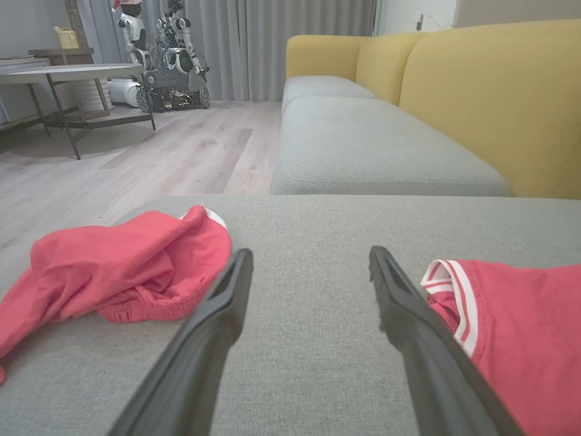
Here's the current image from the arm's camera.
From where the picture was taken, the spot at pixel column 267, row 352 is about 0.2 m away.
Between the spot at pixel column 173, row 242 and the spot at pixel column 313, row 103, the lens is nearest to the spot at pixel column 173, row 242.
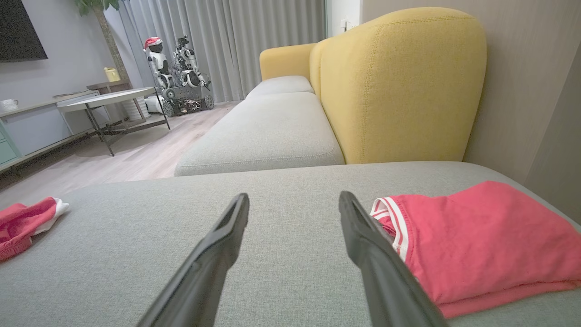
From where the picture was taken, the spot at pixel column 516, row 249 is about 0.2 m away.
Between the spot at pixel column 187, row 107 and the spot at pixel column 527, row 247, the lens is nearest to the spot at pixel column 527, row 247.
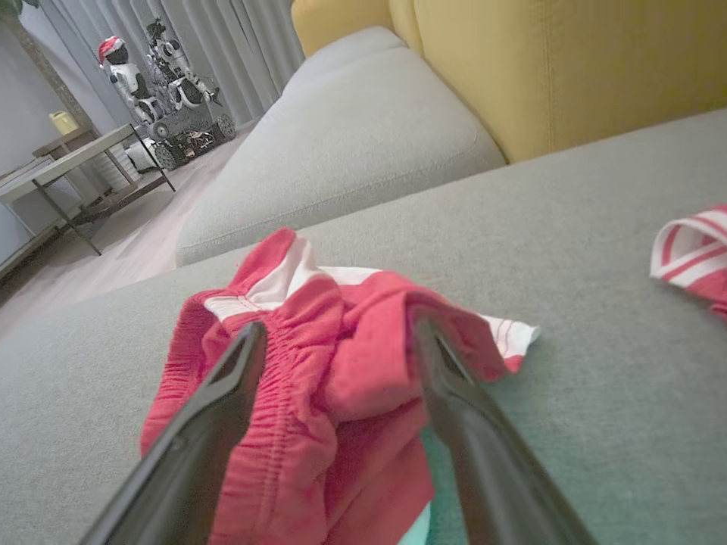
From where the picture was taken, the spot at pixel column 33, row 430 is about 0.3 m away.
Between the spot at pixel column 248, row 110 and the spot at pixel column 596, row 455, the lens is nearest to the spot at pixel column 596, row 455.
